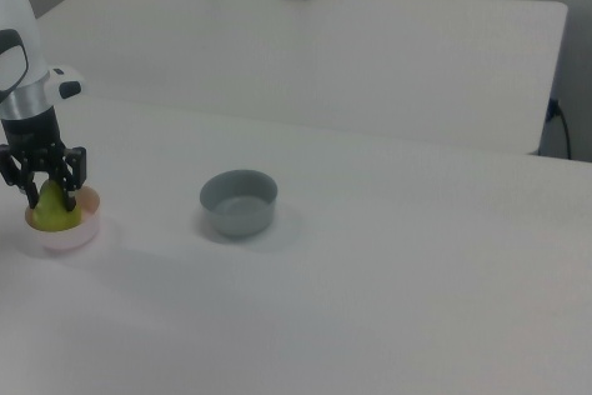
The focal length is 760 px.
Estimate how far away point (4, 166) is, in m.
1.12
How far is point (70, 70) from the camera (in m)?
1.06
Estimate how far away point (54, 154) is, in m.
1.08
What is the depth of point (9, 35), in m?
0.94
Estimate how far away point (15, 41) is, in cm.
93.7
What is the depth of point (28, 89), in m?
1.00
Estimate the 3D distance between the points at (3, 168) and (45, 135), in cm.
11.1
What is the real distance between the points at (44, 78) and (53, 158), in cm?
12.6
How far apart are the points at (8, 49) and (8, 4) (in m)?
0.06
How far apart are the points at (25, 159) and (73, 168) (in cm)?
7.0
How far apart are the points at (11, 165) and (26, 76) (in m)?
0.19
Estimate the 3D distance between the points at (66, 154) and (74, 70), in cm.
12.0
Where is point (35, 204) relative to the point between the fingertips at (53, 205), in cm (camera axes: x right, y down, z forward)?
-2.7, -0.2, 0.3
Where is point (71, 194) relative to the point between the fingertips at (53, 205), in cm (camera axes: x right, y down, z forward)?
3.4, -1.9, -3.3
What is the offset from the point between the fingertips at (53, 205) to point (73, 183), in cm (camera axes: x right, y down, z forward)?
3.9, -3.7, -5.3
